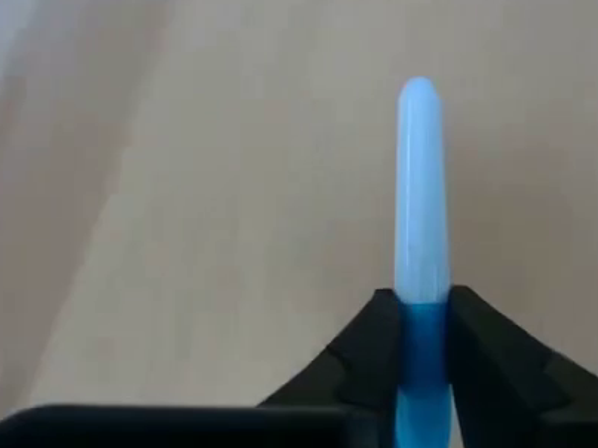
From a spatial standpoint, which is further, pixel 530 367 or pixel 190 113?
pixel 190 113

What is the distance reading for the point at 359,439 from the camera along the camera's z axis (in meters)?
0.041

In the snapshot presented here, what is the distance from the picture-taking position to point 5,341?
0.184 metres

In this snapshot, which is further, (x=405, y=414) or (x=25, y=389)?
(x=25, y=389)

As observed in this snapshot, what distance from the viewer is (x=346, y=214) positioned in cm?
14.7

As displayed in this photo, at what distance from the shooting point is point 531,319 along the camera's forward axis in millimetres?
134

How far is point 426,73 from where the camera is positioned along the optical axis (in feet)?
0.455

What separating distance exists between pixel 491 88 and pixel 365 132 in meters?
0.039

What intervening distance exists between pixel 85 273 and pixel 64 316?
0.018 m

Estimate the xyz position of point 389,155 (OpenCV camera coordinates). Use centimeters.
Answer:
(2.7, -2.1, 14.3)

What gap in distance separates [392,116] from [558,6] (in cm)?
5.6

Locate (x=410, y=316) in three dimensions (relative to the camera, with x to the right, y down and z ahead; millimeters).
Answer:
(23, 19, 96)

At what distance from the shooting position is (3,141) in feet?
0.589

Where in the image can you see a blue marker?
[417, 208]

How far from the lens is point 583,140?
12.7 cm

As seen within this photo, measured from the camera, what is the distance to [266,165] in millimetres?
154

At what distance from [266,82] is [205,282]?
0.220 feet

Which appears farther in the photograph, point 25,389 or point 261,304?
point 25,389
